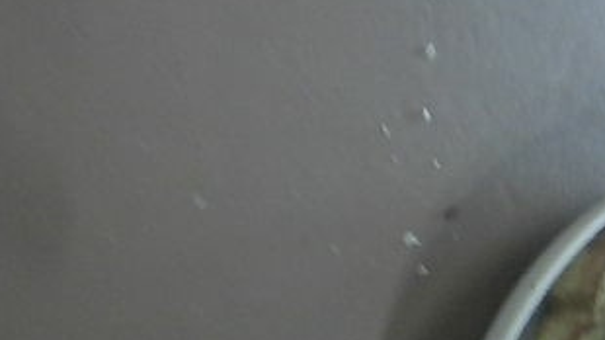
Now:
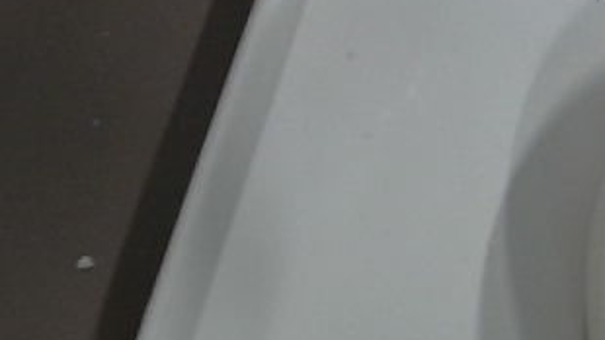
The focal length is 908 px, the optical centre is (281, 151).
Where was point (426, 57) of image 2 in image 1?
out of view
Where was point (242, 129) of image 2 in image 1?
out of view
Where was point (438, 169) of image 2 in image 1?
out of view
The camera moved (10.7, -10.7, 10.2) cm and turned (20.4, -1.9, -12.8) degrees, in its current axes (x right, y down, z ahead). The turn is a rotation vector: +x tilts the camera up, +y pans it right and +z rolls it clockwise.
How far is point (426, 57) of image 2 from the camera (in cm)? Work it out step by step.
In image 1: out of view, so can't triangulate
Depth by eye: about 25.3 cm
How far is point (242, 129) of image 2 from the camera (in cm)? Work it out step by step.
In image 1: out of view, so can't triangulate
Depth by eye: about 22.5 cm
